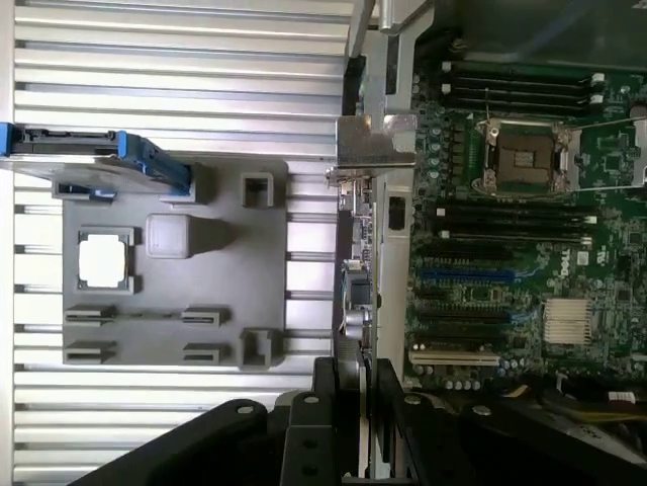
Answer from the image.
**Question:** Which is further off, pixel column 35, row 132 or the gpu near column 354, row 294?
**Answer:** Pixel column 35, row 132.

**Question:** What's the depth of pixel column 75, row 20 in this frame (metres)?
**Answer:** About 0.387 metres.

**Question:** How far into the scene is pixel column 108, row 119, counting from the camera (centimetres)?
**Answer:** About 39.2 centimetres.

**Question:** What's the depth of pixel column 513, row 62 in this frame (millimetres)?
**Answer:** About 380 millimetres.

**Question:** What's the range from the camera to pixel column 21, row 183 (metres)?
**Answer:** About 0.389 metres.

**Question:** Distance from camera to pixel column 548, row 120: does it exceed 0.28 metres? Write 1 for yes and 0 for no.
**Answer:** 1

